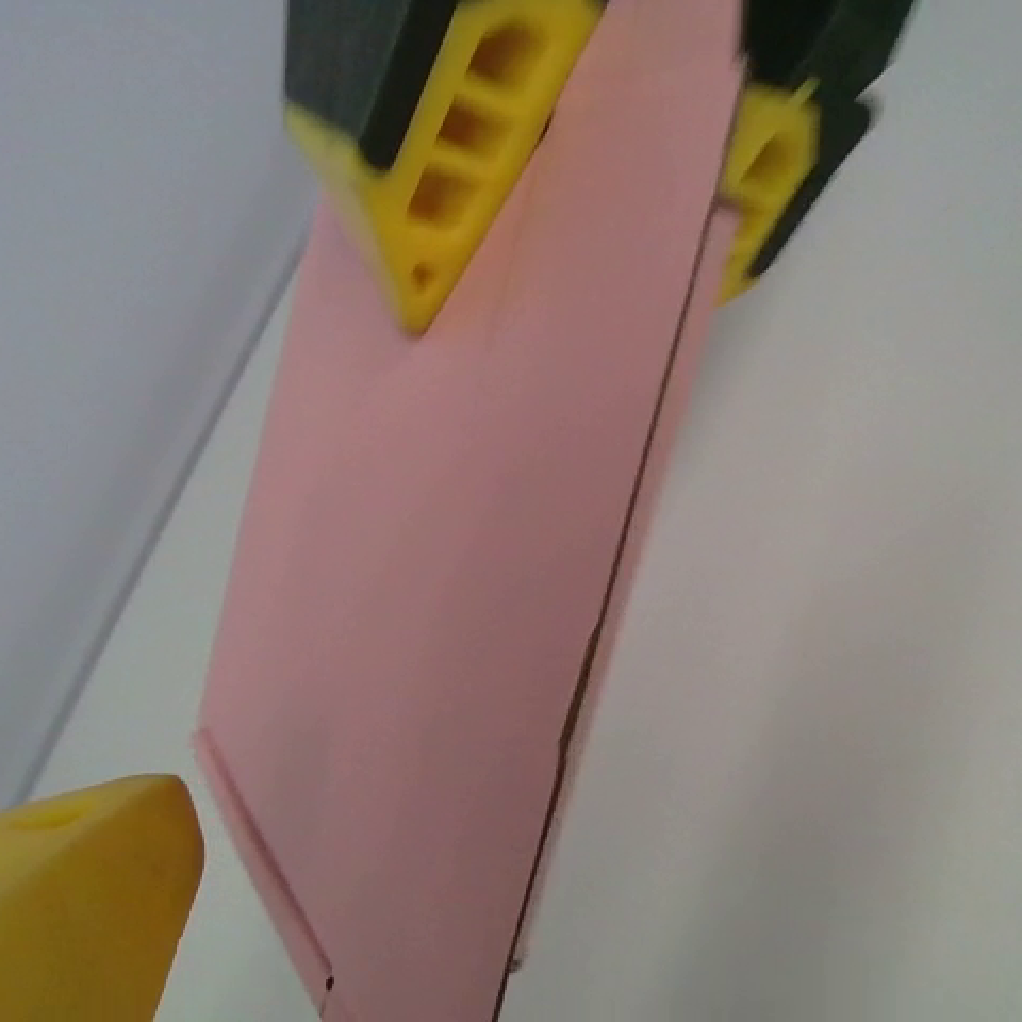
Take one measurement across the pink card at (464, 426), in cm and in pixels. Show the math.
Real size ≈ 15.7 cm
Edge pixels: (298, 967), (573, 75)
Apparent size = √((573 - 298)² + (967 - 75)²) = 933 px
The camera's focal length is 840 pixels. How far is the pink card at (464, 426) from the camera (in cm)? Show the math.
Distance from the camera = focal length × real size / apparent size = 840 × 15.7 / 933 = 14.1 cm
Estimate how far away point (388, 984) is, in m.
0.126
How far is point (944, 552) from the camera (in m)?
0.266
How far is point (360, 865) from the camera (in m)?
0.138
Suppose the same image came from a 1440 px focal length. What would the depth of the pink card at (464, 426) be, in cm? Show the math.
Distance from the camera = focal length × real size / apparent size = 1440 × 15.7 / 933 = 24.2 cm
